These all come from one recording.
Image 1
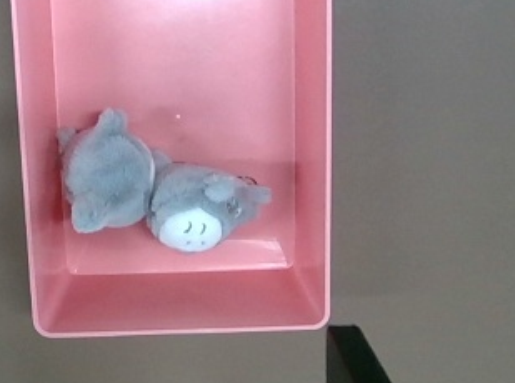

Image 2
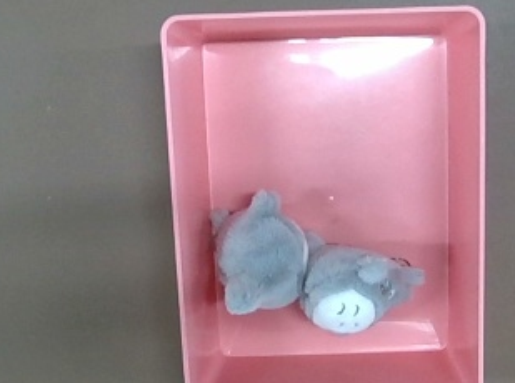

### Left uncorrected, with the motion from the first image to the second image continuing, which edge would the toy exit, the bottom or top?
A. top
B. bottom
B

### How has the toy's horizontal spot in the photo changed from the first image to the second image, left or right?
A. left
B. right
B

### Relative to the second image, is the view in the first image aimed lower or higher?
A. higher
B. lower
B

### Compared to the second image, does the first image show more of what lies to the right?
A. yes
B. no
A

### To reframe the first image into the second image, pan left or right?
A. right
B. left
B

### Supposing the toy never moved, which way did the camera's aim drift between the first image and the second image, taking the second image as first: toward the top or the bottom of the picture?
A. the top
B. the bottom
B

